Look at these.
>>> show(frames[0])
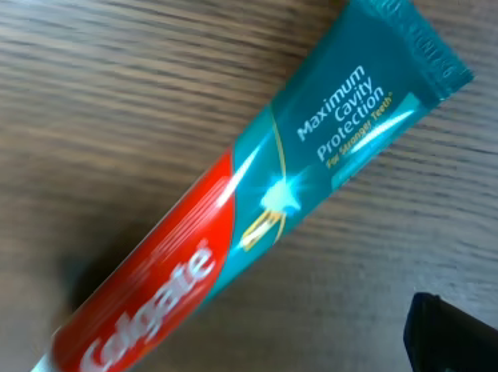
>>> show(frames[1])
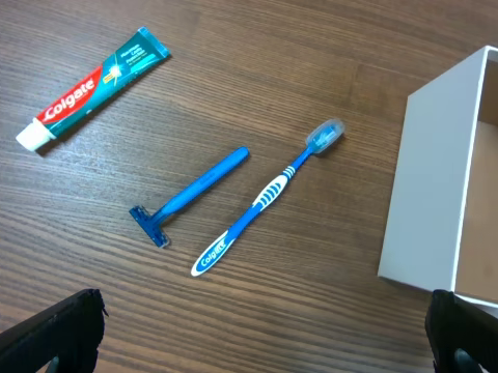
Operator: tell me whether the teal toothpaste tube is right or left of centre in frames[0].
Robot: right
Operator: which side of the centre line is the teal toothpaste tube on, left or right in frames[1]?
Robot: left
